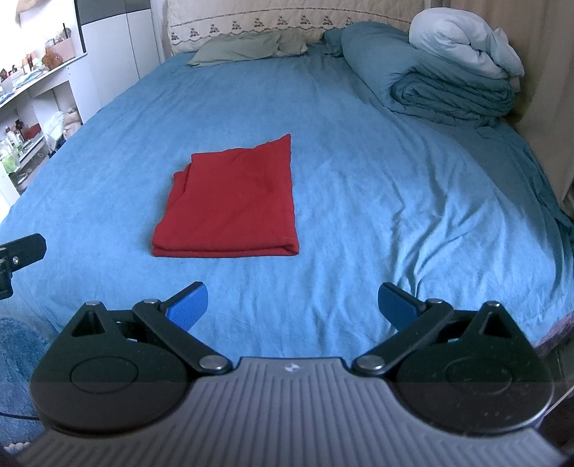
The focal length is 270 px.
What's the range from the camera to the spot at column 70, row 218? (Unit: cm)
=> 48.3
What's the range from the camera to the spot at column 201, row 15? (Unit: cm)
=> 123.6
What's the range from the camera to the spot at column 215, row 18? (Unit: cm)
=> 126.4
What's the range from the camera to the spot at column 121, row 400? (Unit: cm)
=> 4.1
What's the range from the camera to the spot at column 384, row 225? (Unit: cm)
=> 44.1
